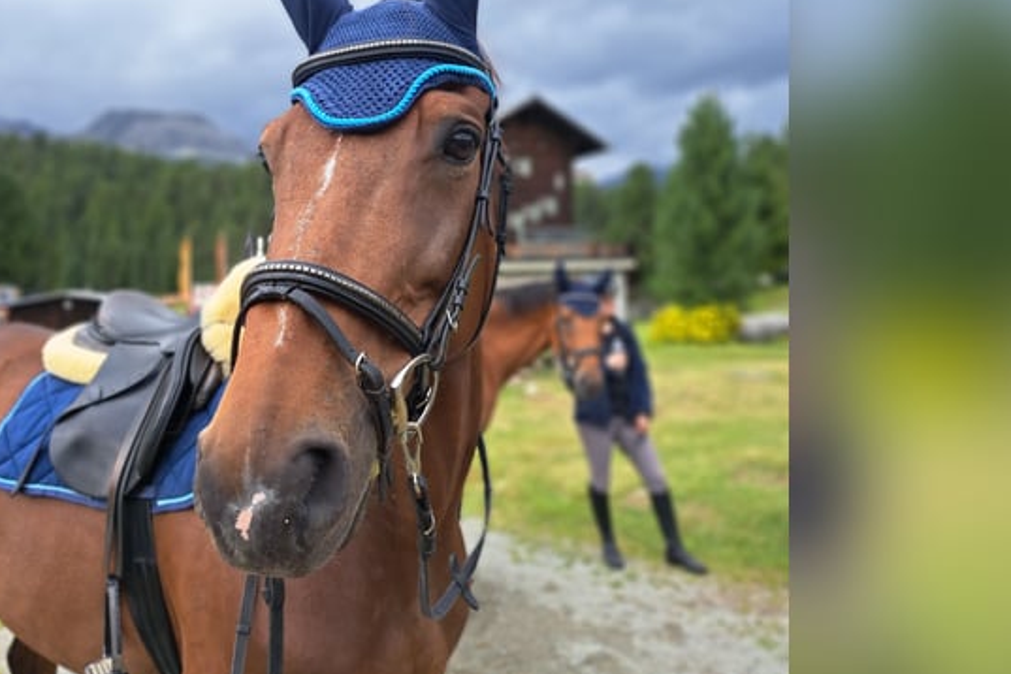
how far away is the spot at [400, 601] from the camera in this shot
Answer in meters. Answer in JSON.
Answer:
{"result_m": 1.39}
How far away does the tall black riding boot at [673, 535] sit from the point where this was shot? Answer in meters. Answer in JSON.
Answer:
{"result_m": 3.69}
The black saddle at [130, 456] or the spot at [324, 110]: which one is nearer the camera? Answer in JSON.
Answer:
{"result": "spot at [324, 110]"}
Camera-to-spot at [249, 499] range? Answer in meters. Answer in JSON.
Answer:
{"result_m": 1.00}
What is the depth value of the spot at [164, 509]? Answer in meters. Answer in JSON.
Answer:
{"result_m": 1.48}
